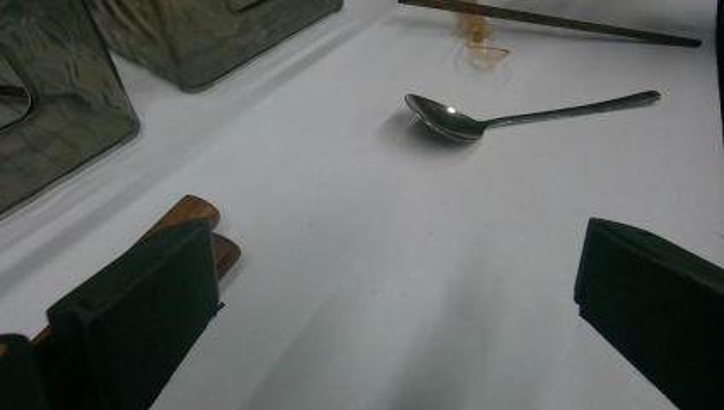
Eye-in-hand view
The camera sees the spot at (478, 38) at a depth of 10.6 inches.
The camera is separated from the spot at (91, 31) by 5.6 inches.
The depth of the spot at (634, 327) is 2.7 inches.
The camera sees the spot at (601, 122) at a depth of 8.8 inches.
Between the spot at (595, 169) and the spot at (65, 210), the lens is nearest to the spot at (65, 210).
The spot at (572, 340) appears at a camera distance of 5.4 inches.
